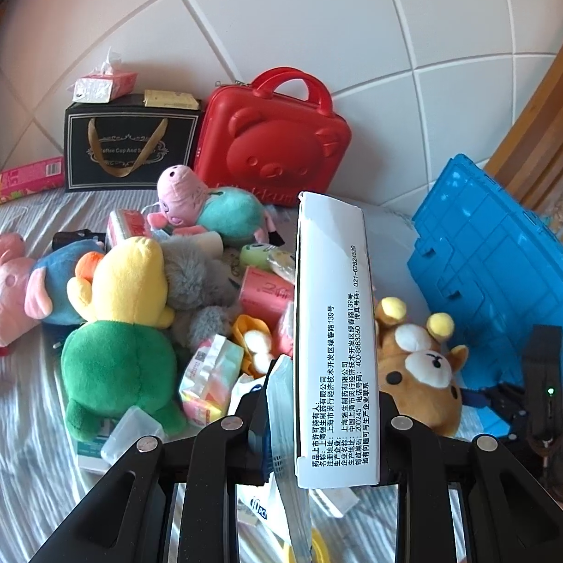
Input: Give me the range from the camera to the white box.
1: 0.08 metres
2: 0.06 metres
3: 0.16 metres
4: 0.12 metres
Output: 1
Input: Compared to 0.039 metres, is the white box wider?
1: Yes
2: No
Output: 2
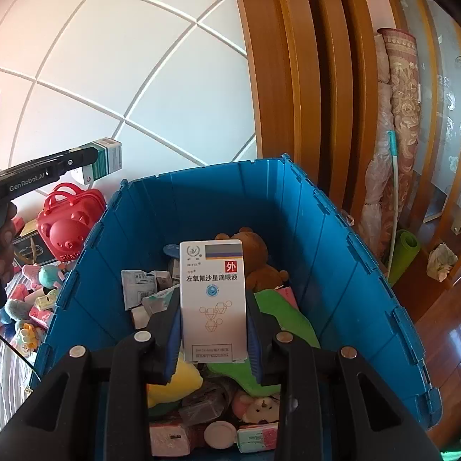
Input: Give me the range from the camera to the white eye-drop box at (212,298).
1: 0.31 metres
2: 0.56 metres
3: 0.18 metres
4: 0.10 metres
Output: 4
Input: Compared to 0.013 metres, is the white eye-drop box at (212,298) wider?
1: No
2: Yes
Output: 2
